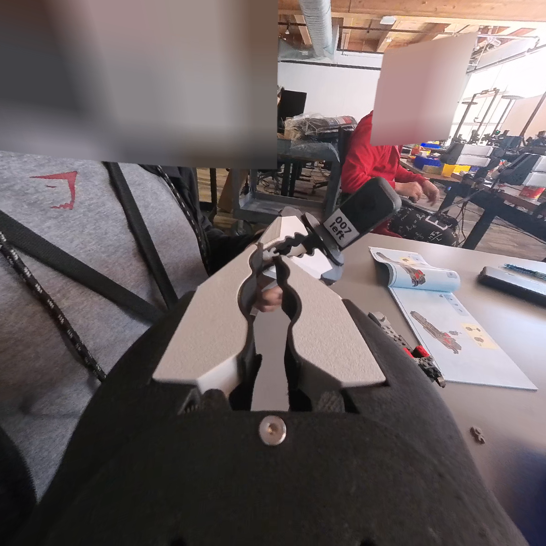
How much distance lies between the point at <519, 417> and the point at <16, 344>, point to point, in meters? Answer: Best guess: 0.481 meters.
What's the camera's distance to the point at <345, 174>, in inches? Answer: Estimated at 48.4 inches.
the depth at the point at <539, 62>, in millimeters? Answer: Close to 4198 millimeters.
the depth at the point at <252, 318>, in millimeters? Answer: The depth is 358 millimeters.
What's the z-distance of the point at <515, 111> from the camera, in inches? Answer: 164.8 inches or so.
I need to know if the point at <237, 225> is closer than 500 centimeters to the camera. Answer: Yes.
